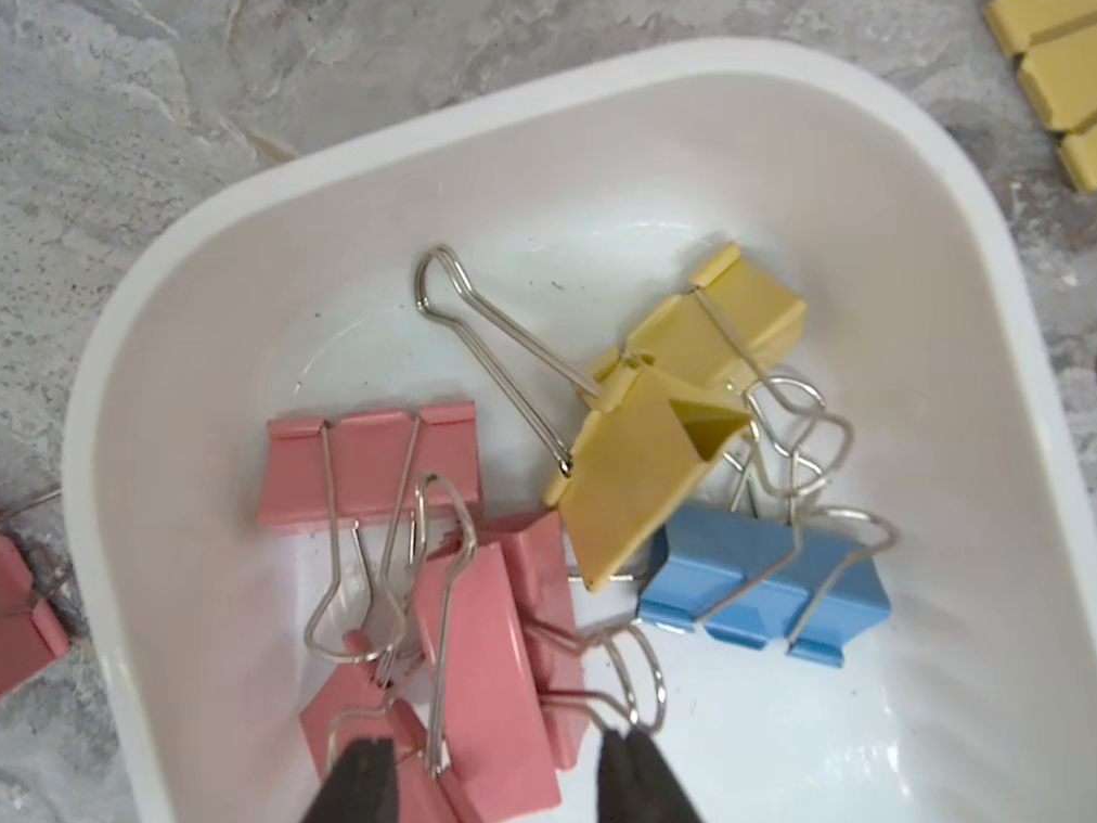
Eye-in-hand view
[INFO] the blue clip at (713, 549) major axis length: 56 millimeters.
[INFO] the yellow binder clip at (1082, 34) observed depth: 167 millimeters.
